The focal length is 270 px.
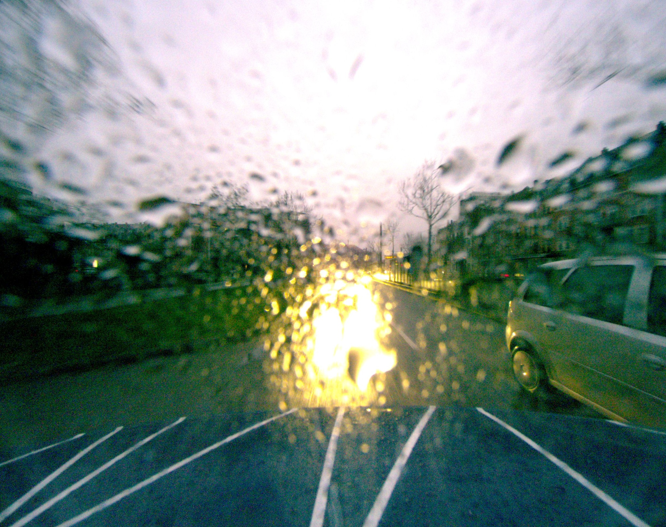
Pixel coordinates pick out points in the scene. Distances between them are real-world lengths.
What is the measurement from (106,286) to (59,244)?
742 cm

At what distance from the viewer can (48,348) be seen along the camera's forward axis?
4919mm

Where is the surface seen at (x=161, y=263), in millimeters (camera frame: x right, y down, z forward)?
(-16877, 12, 27281)

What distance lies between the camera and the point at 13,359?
14.5 feet

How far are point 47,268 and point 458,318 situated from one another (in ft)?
71.6

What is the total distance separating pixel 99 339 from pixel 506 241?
71201mm

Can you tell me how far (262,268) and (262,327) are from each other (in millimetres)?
52131

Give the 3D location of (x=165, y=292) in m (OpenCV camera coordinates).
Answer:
(-9.86, 1.72, 16.22)

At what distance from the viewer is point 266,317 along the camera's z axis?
8.82 metres

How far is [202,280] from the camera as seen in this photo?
2394 centimetres

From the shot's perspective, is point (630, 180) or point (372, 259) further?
point (372, 259)

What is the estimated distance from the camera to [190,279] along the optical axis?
22280 millimetres

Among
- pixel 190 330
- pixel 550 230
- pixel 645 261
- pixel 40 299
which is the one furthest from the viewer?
pixel 550 230

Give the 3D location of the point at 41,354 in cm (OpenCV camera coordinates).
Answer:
(-483, 152, 460)

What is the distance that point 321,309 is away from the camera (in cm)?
1177

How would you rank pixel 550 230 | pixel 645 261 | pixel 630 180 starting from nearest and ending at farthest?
pixel 645 261 → pixel 630 180 → pixel 550 230

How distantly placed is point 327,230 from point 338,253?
17.1 metres

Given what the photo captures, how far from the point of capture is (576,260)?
4160 cm

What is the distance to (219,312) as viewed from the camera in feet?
31.1

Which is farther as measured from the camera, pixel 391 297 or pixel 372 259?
pixel 372 259

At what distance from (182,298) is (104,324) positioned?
5.54m

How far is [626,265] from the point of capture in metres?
33.8

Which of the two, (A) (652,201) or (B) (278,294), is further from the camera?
(A) (652,201)
